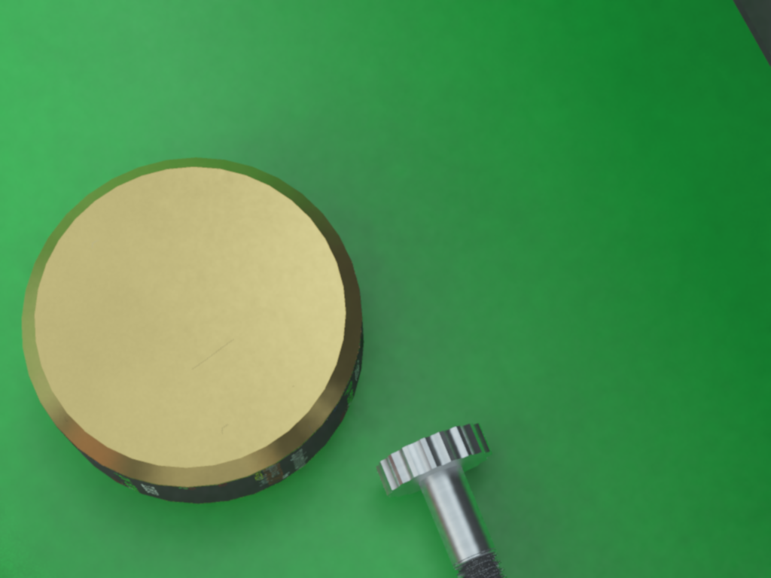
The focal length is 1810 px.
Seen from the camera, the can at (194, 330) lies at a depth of 44.7 cm.
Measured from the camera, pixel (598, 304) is 48.4 cm away.
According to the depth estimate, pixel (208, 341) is 44.6 cm from the camera.
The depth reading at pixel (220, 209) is 45.5 cm.
